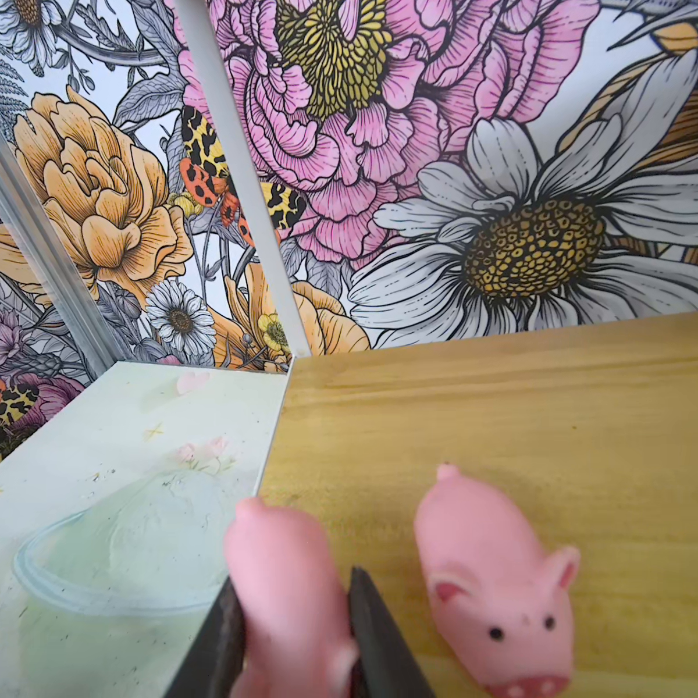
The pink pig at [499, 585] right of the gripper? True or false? true
